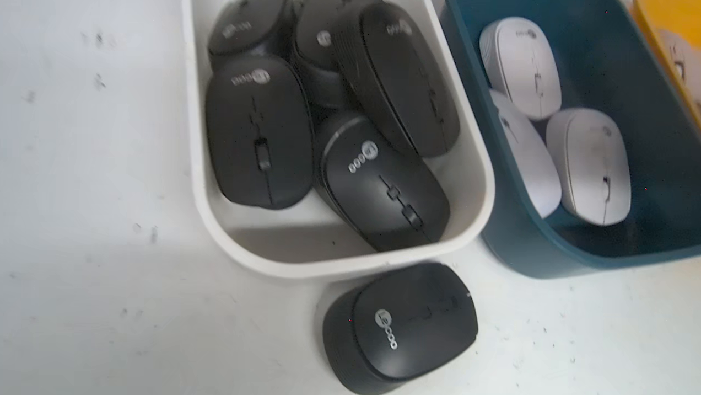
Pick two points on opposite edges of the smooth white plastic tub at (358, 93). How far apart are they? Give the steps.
Physical size ~ 16.2 cm
Edge pixels: (186, 105), (461, 87)
Size in pixels = sqrt((461 - 186)**2 + (105 - 87)**2) = 276 px
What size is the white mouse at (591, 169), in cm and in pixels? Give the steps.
Physical size ~ 9.1 cm
Edge pixels: (575, 108), (607, 225)
Size in pixels = sqrt((607 - 575)**2 + (225 - 108)**2) = 121 px
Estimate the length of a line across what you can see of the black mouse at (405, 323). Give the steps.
Physical size ~ 9.6 cm
Edge pixels: (328, 360), (469, 294)
Size in pixels = sqrt((469 - 328)**2 + (360 - 294)**2) = 156 px
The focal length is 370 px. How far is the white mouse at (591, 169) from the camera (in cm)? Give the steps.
Distance from the camera = focal length * physical size / size in pixels = 370 * 9.1 / 121 = 27.8 cm
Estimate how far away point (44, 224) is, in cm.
21.9
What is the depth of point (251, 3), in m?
0.26
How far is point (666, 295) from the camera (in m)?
0.29
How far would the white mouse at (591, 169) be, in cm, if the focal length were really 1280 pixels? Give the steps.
Distance from the camera = focal length * physical size / size in pixels = 1280 * 9.1 / 121 = 96.3 cm
